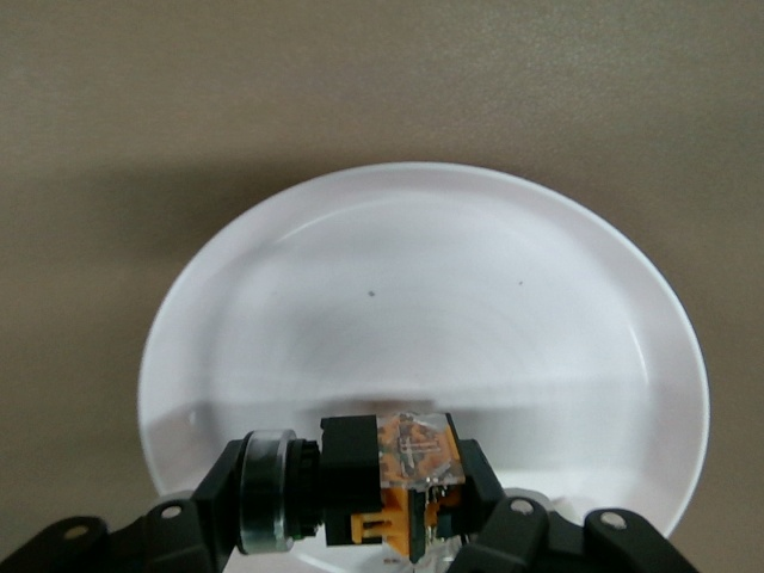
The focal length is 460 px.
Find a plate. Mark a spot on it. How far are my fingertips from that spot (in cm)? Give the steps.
Where the fingertips would meet: at (354, 456), depth ≈ 16.4 cm
Plate: at (462, 291), depth ≈ 15.3 cm
Ahead = object depth - fingertip depth = 15.3 - 16.4 = -1.1 cm
Right of the fingertips ≈ 3.7 cm
Down from the fingertips ≈ -5.9 cm
Straight-line distance = √(ahead² + right² + down²) = √((-1.1)² + 3.7² + (-5.9)²) = 7.1 cm
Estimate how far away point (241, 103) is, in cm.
14.2
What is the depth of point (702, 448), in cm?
14.4
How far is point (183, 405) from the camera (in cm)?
16.6
